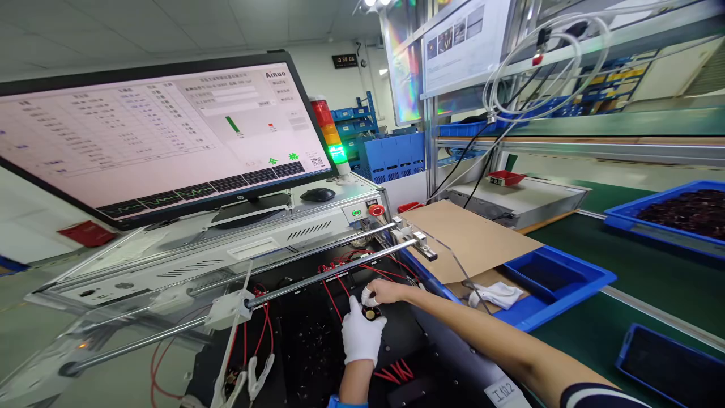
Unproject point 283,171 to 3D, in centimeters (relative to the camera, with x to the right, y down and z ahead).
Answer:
(-20.1, -11.8, 43.6)

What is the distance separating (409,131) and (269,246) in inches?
35.18

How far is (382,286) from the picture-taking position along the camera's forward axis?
401mm

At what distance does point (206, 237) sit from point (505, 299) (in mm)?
742

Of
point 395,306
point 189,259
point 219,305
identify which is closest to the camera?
point 219,305

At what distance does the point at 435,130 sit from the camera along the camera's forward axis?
80.4cm

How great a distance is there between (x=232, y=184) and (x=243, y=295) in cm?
30.9

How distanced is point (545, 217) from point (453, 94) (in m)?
0.881

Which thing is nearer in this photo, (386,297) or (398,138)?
(386,297)

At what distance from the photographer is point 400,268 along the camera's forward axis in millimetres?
684

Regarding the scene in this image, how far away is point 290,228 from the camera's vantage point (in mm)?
391

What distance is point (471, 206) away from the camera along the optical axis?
3.038 feet

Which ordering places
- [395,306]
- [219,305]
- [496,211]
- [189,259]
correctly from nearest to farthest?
[219,305] → [189,259] → [395,306] → [496,211]

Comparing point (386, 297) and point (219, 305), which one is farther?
point (386, 297)

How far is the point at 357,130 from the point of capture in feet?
11.257

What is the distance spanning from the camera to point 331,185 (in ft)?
1.847

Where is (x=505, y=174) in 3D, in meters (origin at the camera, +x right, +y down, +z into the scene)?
(0.770, -0.244, 0.982)

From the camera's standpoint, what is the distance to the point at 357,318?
356mm

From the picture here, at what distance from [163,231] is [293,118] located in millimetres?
523

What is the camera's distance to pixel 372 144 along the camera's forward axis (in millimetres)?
812

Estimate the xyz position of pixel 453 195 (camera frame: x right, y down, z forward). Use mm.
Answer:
(501, -95, 1021)

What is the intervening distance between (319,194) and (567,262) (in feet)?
2.344

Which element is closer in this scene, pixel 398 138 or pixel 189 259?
pixel 189 259
